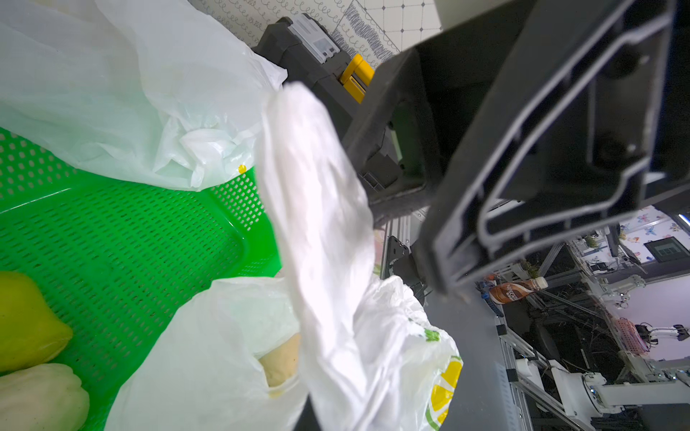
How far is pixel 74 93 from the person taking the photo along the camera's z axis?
0.226 metres

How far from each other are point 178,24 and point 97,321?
12.25 inches

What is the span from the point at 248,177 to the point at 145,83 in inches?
5.68

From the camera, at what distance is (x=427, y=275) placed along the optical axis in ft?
0.161

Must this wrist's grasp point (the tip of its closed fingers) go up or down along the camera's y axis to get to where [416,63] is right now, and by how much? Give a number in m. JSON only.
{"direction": "up", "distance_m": 0.109}

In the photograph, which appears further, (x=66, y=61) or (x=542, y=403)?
(x=542, y=403)

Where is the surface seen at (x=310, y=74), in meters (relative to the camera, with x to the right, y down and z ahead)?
(-0.053, -0.226, 0.435)

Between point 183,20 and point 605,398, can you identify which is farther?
point 605,398

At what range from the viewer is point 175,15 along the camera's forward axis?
0.913 ft

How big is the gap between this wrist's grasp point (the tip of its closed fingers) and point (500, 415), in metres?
0.770

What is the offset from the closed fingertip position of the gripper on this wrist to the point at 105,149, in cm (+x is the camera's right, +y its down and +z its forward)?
(-23.3, -10.6, 14.4)

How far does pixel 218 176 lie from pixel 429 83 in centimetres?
26.2

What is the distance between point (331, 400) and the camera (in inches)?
2.52

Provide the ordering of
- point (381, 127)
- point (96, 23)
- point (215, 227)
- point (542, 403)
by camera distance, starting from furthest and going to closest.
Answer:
point (542, 403) > point (215, 227) > point (96, 23) > point (381, 127)

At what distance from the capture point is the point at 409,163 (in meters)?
0.117

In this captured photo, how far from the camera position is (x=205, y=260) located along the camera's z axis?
33.8cm

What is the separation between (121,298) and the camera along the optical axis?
26.6 cm

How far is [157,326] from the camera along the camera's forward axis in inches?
10.87

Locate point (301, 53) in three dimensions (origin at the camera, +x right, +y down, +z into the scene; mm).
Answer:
(-68, -259, 430)

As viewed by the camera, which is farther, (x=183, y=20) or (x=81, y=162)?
(x=183, y=20)

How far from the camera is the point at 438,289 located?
1.98 inches

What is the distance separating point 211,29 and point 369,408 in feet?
1.272

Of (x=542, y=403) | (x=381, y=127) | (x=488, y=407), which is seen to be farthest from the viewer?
(x=542, y=403)

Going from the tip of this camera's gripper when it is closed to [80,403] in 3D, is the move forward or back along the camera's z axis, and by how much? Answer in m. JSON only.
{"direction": "forward", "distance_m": 0.097}

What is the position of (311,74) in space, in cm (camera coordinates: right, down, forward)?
(-5.1, -22.7, 43.5)

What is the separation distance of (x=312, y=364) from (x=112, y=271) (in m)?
0.317

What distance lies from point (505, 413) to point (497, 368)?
0.097 metres
